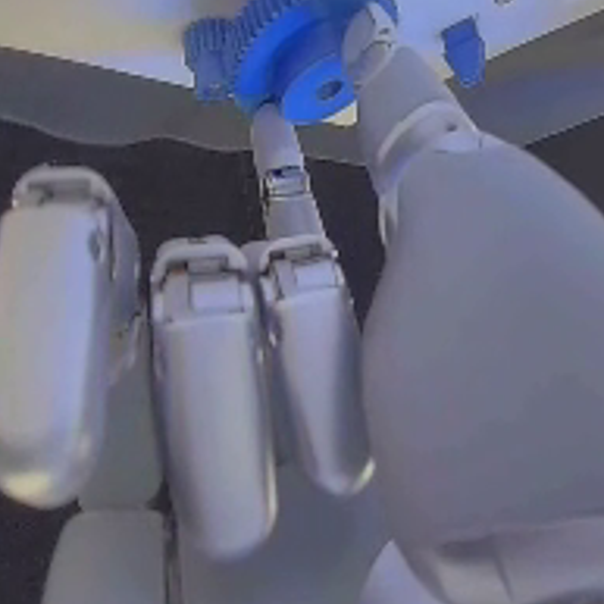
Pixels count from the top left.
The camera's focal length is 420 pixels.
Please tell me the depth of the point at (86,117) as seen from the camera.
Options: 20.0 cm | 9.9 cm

20.0 cm

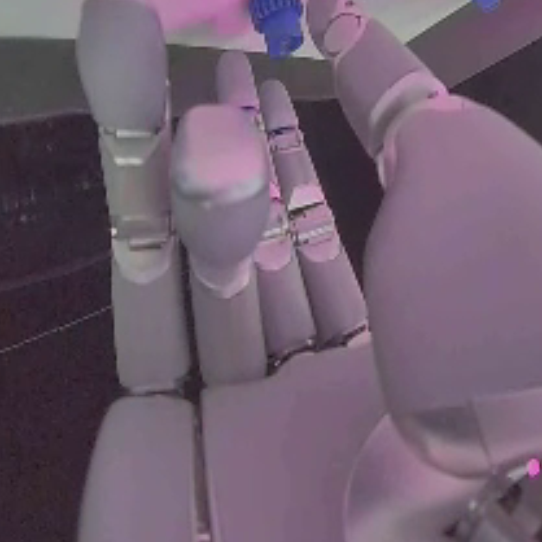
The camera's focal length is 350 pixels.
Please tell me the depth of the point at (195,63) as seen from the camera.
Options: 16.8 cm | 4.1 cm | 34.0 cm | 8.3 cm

16.8 cm

